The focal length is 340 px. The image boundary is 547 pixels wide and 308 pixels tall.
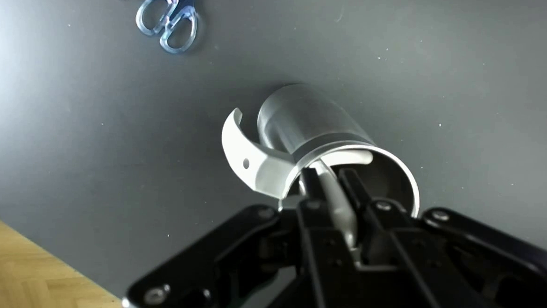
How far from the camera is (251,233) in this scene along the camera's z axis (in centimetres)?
10.9

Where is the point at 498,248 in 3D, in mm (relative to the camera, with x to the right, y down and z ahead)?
(68, 29, 104)

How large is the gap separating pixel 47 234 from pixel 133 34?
290 mm

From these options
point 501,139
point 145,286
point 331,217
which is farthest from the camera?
point 501,139

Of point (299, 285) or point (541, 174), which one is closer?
point (299, 285)

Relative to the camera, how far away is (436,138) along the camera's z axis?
454 millimetres

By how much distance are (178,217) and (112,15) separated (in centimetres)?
25.7

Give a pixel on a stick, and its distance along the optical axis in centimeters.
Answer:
(337,199), 14.4 centimeters

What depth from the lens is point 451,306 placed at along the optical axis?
0.073 meters

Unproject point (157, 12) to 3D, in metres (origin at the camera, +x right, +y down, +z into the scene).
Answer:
(-0.129, -0.156, 0.378)

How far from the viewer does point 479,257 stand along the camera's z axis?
0.108 metres

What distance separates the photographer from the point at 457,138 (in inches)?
17.99

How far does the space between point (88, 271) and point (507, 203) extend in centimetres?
60.0

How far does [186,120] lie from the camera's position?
16.53 inches

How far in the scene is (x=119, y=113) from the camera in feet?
1.346

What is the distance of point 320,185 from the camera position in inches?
5.90

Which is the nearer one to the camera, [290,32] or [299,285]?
[299,285]

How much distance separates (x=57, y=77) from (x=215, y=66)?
181 mm
